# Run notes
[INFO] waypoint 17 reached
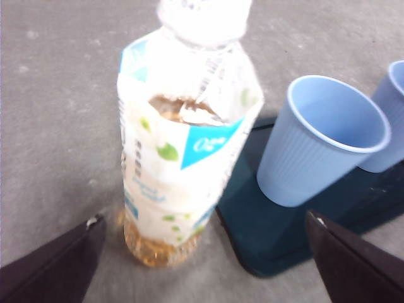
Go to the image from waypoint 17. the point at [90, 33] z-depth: 16.1 inches
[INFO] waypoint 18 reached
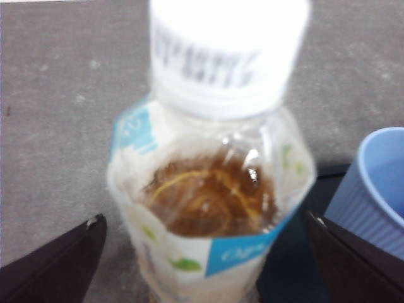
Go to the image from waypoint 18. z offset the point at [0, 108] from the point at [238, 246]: 9.0 inches
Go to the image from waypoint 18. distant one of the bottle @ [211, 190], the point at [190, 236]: the bottle @ [211, 190]
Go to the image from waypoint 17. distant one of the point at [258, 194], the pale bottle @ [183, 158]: the point at [258, 194]
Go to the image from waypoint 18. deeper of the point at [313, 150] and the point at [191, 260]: the point at [313, 150]
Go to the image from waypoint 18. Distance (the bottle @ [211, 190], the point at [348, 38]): 18.6 inches
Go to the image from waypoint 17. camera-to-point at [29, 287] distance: 3.0 inches
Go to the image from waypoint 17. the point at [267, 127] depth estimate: 14.1 inches
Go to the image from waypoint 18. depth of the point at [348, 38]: 19.3 inches
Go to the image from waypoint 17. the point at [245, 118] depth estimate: 4.6 inches
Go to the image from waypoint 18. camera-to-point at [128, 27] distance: 18.3 inches
